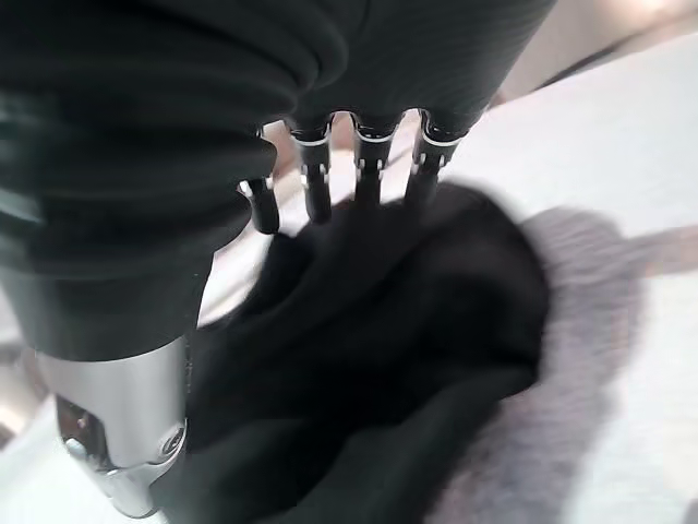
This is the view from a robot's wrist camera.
**What's the depth to the spot at pixel x=411, y=425, in cm?**
12.9 cm

**How far apart are the spot at pixel x=677, y=141 and the spot at pixel x=417, y=102 in real space, point to point, in cm?**
20.5 cm

**How far away does the spot at pixel x=417, y=102 sit from the point where this was shot, in cm?**
8.7 cm

